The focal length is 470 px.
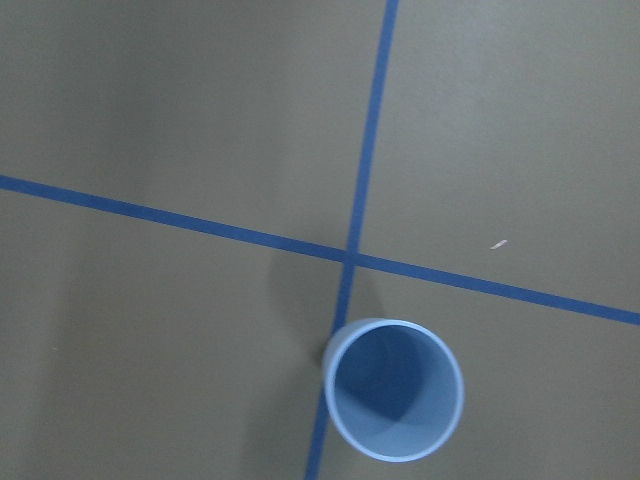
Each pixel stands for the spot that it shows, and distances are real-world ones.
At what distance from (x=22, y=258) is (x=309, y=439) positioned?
0.862 ft

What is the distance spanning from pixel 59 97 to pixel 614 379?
0.515 metres

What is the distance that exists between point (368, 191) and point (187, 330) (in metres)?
0.184

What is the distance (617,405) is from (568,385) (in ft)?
0.157

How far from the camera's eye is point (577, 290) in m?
0.400

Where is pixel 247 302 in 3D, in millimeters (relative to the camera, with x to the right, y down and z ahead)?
(-58, 48, 371)

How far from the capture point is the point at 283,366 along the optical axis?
37.0 centimetres

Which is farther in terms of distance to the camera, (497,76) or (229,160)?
(497,76)

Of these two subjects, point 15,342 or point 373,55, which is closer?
point 15,342

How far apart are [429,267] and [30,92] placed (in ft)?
1.149

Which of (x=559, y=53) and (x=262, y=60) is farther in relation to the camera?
(x=559, y=53)

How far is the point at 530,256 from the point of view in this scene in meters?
0.398

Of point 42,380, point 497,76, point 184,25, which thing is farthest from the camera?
point 497,76

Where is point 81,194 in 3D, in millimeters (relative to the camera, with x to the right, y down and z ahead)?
(-187, -38, 364)

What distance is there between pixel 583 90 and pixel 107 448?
0.497 meters

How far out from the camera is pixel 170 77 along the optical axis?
37.9cm

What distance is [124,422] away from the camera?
1.162 ft

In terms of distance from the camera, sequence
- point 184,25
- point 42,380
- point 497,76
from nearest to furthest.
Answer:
1. point 42,380
2. point 184,25
3. point 497,76

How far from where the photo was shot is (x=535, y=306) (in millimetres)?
395

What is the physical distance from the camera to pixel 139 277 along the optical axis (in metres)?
0.364

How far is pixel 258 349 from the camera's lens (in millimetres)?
369

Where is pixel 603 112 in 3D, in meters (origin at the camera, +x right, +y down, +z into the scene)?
(0.253, -0.117, 0.415)

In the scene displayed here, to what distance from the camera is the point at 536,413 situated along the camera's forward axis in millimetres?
387
